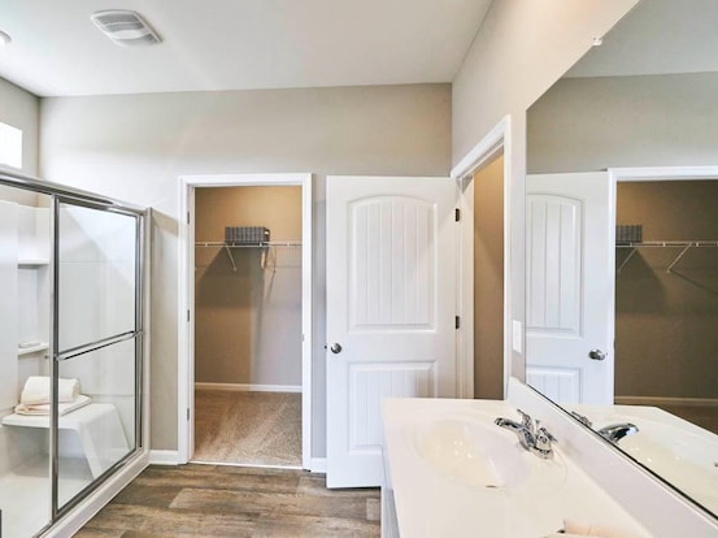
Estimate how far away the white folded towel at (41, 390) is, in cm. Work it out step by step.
Opposite edges: (21, 390), (79, 390)
Physical size ≈ 36.0 cm
Size in the image = 79 - 21 = 58 px
Focal length ≈ 350 px
Depth = focal length * physical size / size in the image = 350 * 36.0 / 58 = 217.2 cm
